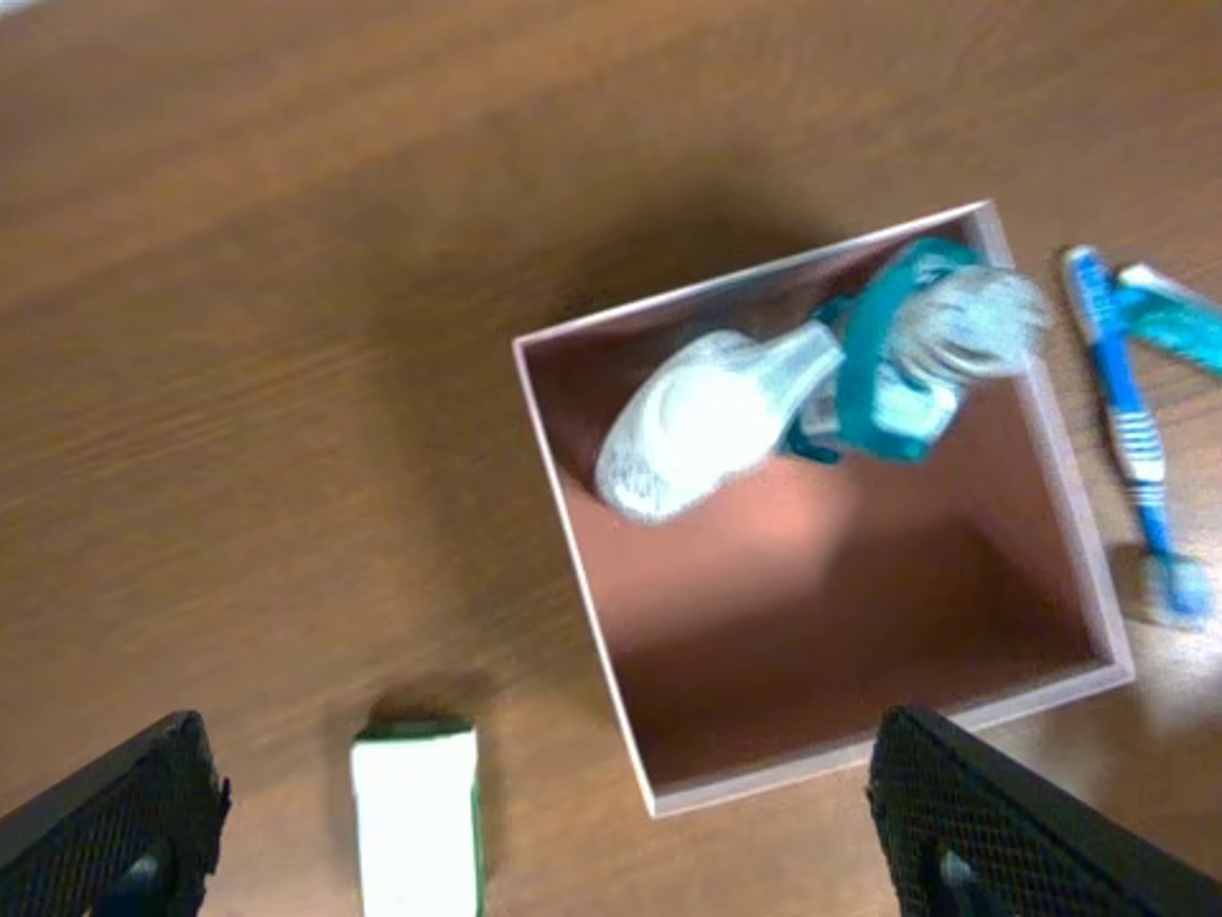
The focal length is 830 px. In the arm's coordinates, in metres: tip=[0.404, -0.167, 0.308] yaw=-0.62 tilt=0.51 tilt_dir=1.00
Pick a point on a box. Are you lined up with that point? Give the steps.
Box: pixel (866, 584)
Going straight down, the gripper lands at: (571, 560)
Gap right in the image ~ 0.146 m
Gap up in the image ~ -0.010 m
Image right, in the arm's axes = (cos(yaw), sin(yaw)) = (cos(-0.62), sin(-0.62)) = (0.814, -0.581)
Image up, in the arm's axes = (-sin(yaw), cos(yaw)) = (0.581, 0.814)
Move = gap right * image right + gap up * image up = 0.146 * (0.814, -0.581) + (-0.010) * (0.581, 0.814) = (0.113, -0.093) m
New position = tip + move = (0.404, -0.167) + (0.113, -0.093) = (0.517, -0.260) m
Distance to move = sqrt(0.113**2 + (-0.093)**2) = 0.146 m
Lined up (within 0.02 m)? 0.146 >= 0.02, so no
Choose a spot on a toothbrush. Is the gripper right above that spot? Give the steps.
Toothbrush: pixel (1177, 582)
Going straight down, the gripper lands at: (571, 560)
Gap right in the image ~ 0.296 m
Gap up in the image ~ -0.007 m
Image right, in the arm's axes = (cos(yaw), sin(yaw)) = (cos(-0.62), sin(-0.62)) = (0.814, -0.581)
Image up, in the arm's axes = (-sin(yaw), cos(yaw)) = (0.581, 0.814)
Move = gap right * image right + gap up * image up = 0.296 * (0.814, -0.581) + (-0.007) * (0.581, 0.814) = (0.237, -0.178) m
New position = tip + move = (0.404, -0.167) + (0.237, -0.178) = (0.641, -0.345) m
Distance to move = sqrt(0.237**2 + (-0.178)**2) = 0.296 m
Lined up (within 0.02 m)? 0.296 >= 0.02, so no
